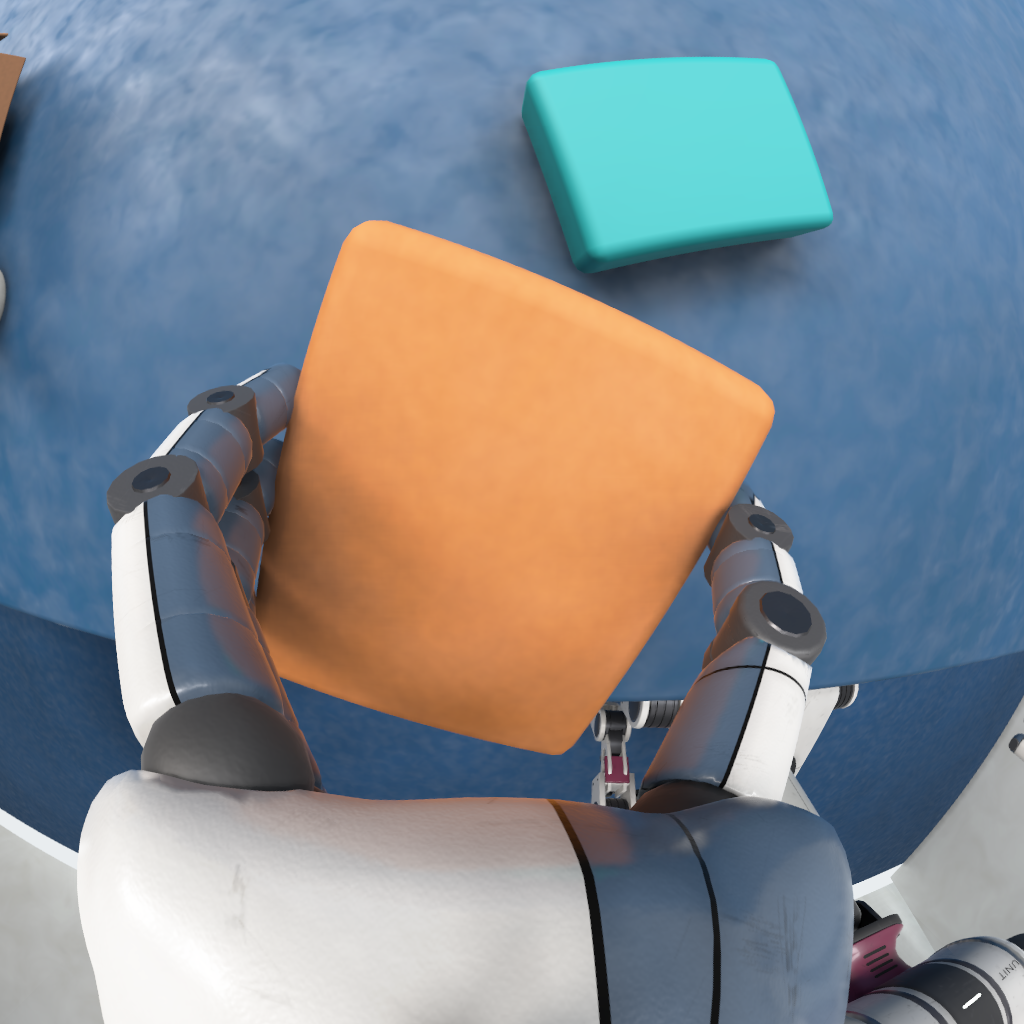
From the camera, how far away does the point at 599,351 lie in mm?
104

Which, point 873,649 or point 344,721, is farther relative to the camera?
point 344,721

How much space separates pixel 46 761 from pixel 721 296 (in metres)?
3.041

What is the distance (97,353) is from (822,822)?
0.473 m

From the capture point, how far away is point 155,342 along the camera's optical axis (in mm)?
288

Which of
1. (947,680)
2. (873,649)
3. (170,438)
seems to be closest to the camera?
(170,438)

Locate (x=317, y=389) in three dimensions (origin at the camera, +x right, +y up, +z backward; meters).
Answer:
(-0.045, 0.028, -0.105)

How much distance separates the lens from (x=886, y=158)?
0.260 meters

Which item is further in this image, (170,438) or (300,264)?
(300,264)

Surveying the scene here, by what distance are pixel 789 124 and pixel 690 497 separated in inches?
11.48

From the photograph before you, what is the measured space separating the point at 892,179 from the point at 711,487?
1.400 feet

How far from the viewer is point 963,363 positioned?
32.2 centimetres

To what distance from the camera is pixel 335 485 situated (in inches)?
4.52

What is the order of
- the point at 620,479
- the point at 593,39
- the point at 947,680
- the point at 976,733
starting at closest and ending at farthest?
the point at 620,479 < the point at 593,39 < the point at 947,680 < the point at 976,733

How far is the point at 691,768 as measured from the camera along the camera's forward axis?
0.062 metres

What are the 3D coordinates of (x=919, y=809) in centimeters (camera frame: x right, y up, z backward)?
(253.8, -185.3, -190.4)

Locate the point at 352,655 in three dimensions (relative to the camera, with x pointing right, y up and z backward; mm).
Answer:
(-47, -42, -136)

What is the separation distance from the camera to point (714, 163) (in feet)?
0.724

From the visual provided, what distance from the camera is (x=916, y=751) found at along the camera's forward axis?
1648mm

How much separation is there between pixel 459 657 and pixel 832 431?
1.179 feet

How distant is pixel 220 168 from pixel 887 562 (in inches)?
26.26

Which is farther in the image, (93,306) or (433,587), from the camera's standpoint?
(93,306)

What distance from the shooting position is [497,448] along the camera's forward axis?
11.3 centimetres
